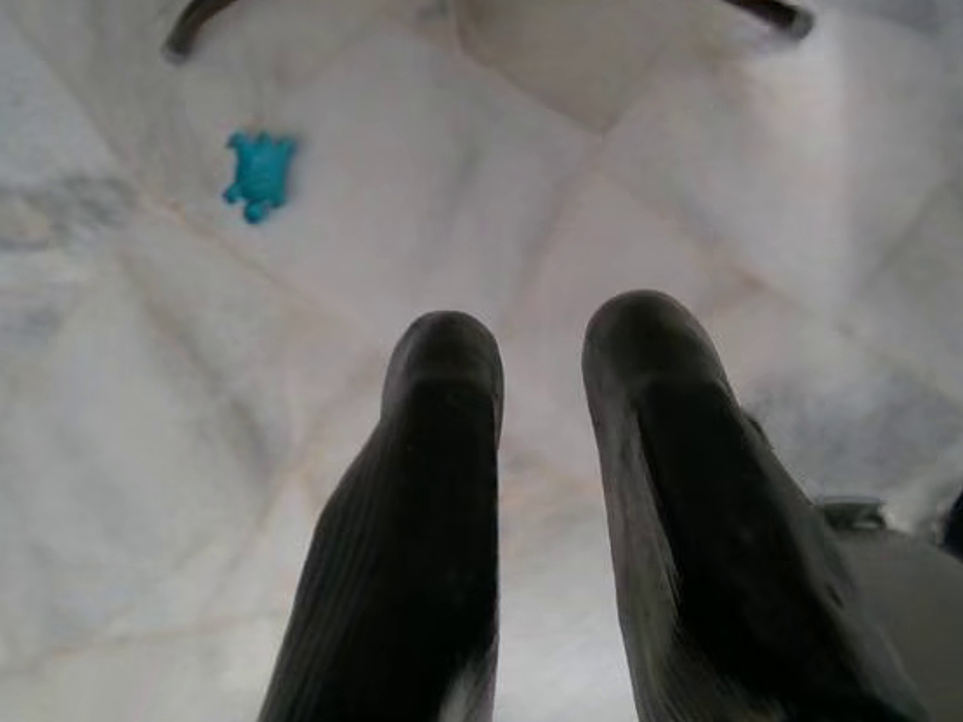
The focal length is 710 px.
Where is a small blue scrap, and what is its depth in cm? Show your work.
Location: (266, 155)
Edge pixels: (246, 218), (265, 132)
Apparent span = sqrt((265 - 246)**2 + (218 - 132)**2) = 88 px
Real span ~ 9.1 cm
Distance from the camera = focal length * real span / apparent span = 710 * 9.1 / 88 = 73.4 cm
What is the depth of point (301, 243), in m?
0.72
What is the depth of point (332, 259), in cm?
71.2
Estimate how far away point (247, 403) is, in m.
0.72
